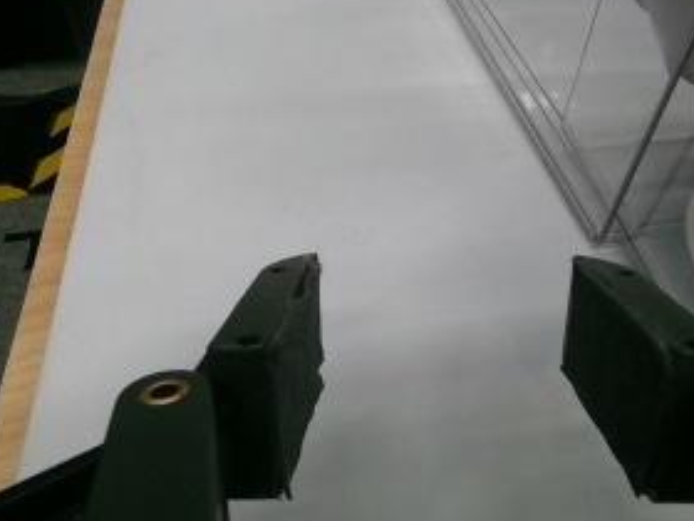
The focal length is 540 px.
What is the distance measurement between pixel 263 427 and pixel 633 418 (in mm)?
59

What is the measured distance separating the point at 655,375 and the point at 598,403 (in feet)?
0.085

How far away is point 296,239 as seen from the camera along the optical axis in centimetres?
22.3

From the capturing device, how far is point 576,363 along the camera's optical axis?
118 mm

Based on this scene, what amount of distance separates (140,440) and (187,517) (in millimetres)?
13

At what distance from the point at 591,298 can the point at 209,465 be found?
80 millimetres

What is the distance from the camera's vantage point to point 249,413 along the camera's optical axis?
2.90 inches

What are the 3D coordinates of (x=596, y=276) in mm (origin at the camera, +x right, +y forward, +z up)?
(51, 106, -3)

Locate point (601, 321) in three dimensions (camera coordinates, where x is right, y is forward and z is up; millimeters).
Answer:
(48, 97, -11)

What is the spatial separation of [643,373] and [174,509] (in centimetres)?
7.0

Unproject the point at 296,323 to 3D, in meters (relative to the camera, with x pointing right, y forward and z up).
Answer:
(-0.008, 0.086, -0.010)

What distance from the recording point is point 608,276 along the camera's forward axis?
0.105m

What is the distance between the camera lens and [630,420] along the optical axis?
0.085 meters

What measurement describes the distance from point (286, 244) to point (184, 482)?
0.169 meters

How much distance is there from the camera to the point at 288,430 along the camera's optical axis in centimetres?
8.0

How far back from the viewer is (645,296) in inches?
3.58

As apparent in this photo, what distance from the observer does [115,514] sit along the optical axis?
5.2 cm

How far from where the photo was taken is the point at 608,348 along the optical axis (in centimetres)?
9.2
